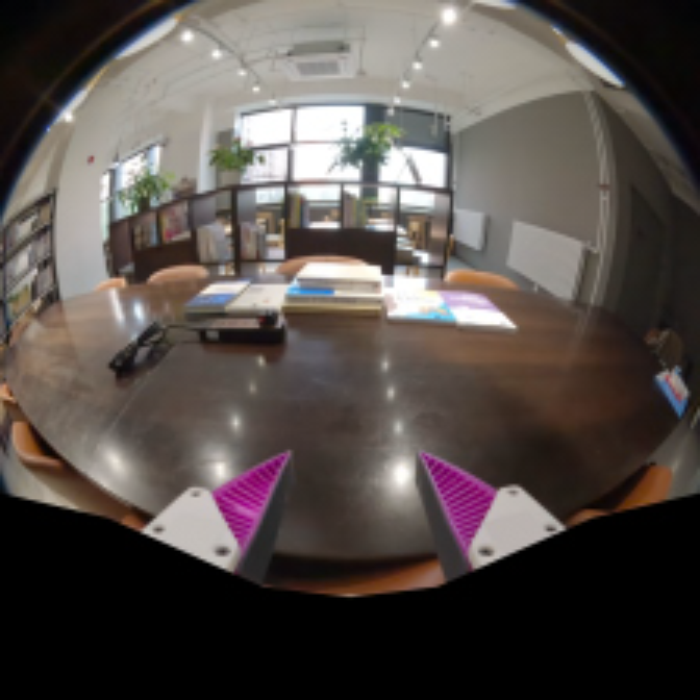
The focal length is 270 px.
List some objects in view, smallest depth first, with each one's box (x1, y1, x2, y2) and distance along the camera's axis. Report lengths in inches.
- book: [284, 281, 384, 306], 29.2 in
- book: [297, 262, 384, 294], 29.4 in
- book: [281, 300, 381, 316], 29.5 in
- book: [184, 281, 250, 312], 30.7 in
- book: [441, 291, 516, 331], 31.0 in
- book: [228, 284, 288, 316], 31.5 in
- book: [384, 288, 456, 325], 31.7 in
- brown chair: [275, 256, 366, 275], 45.1 in
- brown chair: [444, 269, 519, 291], 45.9 in
- brown chair: [147, 266, 209, 284], 46.2 in
- green potted plant: [328, 122, 403, 172], 59.1 in
- green potted plant: [209, 138, 266, 178], 66.5 in
- white radiator: [506, 222, 584, 300], 95.9 in
- white radiator: [453, 209, 488, 250], 182.9 in

